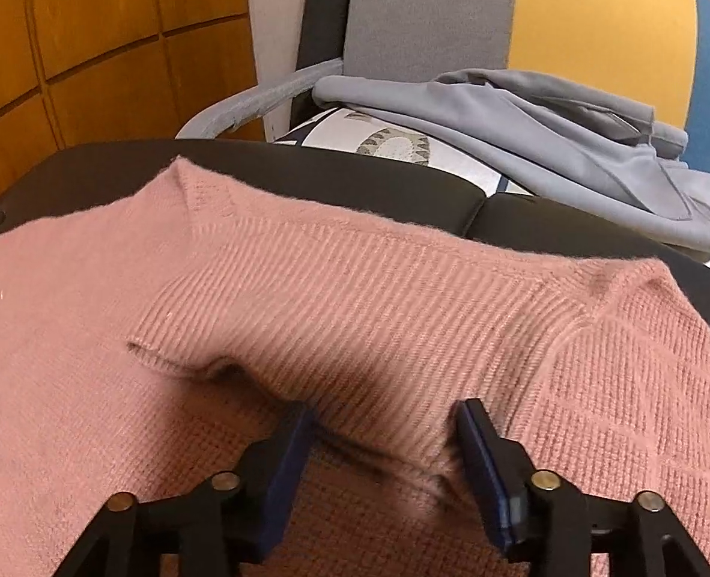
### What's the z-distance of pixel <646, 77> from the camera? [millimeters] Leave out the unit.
428

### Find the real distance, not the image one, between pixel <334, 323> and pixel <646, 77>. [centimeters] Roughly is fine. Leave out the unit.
72

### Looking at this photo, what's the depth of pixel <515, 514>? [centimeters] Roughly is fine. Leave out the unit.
6

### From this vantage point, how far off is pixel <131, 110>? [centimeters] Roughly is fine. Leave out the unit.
82

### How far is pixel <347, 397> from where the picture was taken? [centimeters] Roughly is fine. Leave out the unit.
11

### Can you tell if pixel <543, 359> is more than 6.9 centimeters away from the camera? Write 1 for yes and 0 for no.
1

